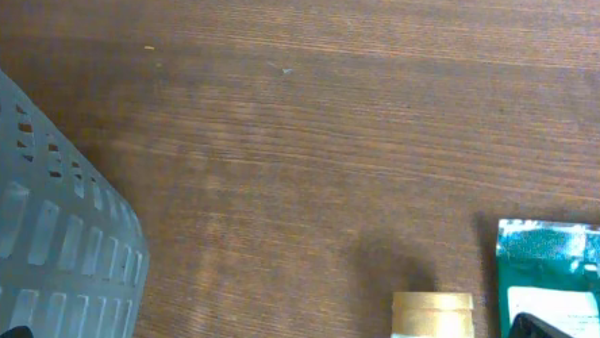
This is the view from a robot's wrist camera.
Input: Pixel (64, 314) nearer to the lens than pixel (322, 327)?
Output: yep
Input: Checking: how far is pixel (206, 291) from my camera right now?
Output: 31.7 cm
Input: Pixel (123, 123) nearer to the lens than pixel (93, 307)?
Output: nope
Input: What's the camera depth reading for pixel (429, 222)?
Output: 32.5 cm
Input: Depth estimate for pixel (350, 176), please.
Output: 34.2 cm
